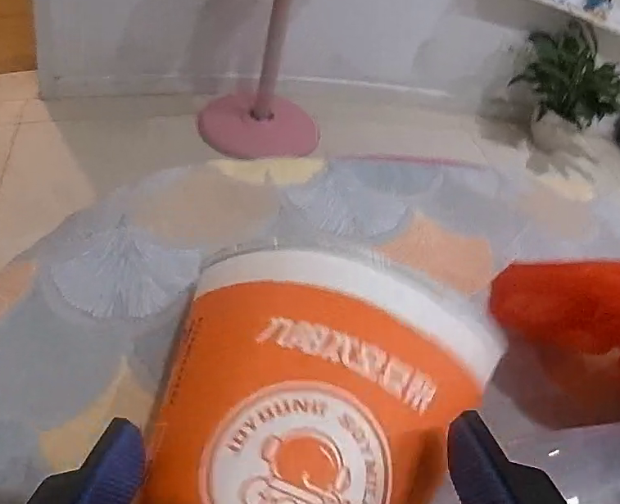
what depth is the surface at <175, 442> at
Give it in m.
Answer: 0.115 metres
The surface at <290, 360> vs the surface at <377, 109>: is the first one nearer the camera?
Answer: yes
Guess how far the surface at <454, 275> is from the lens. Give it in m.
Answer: 0.224 metres
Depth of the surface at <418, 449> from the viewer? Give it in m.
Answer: 0.120 metres
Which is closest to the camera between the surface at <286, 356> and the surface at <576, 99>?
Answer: the surface at <286, 356>
